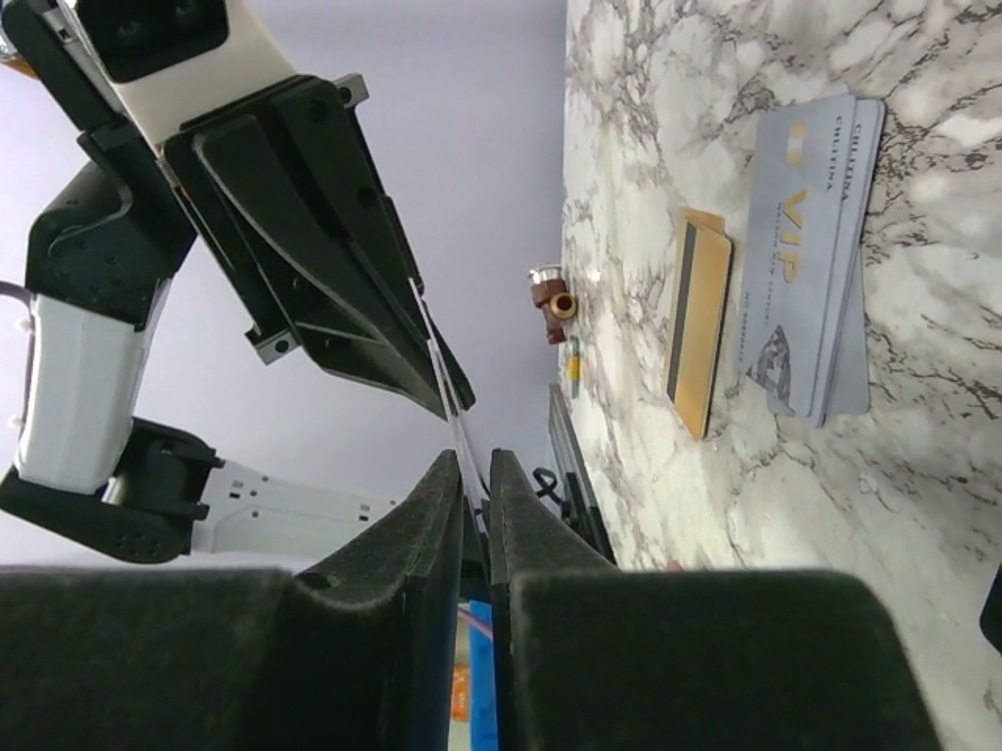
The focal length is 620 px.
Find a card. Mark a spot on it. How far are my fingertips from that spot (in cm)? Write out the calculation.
Where the fingertips would meet: at (480, 460), depth ~ 14.9 cm
Card: at (802, 149), depth ~ 17.3 cm
Forward = object depth - fingertip depth = 17.3 - 14.9 = 2.4 cm
Right of the fingertips ~ 9.1 cm
Down from the fingertips ~ -8.5 cm
Total distance = sqrt(forward**2 + right**2 + down**2) = sqrt(2.4**2 + 9.1**2 + (-8.5)**2) = 12.7 cm
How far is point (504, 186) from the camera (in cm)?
73.0
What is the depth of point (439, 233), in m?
0.750
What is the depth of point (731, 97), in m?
0.226
